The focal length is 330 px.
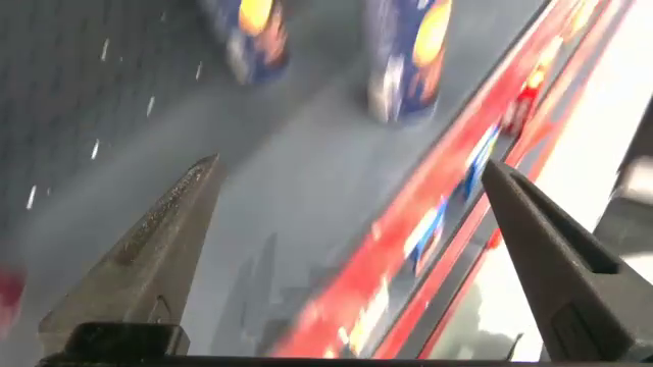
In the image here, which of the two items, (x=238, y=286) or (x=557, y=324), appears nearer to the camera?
(x=557, y=324)

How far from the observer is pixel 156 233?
0.09 metres

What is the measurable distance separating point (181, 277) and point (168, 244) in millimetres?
13

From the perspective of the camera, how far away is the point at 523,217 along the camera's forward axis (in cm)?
10.0

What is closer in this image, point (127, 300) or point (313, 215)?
point (127, 300)

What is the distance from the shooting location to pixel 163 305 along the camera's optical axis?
8.2 centimetres

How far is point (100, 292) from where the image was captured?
0.231 feet

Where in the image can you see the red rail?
[411,318]

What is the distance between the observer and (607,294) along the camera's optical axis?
72 mm

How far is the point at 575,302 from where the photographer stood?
0.08 meters

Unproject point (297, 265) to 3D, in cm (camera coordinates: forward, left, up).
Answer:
(19.7, 1.7, -4.6)

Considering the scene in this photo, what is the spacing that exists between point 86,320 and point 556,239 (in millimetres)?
110

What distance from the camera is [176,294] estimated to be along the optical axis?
0.09m

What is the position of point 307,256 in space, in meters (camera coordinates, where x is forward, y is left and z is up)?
(0.201, 0.012, -0.042)

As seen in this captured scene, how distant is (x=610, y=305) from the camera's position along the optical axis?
0.07 meters
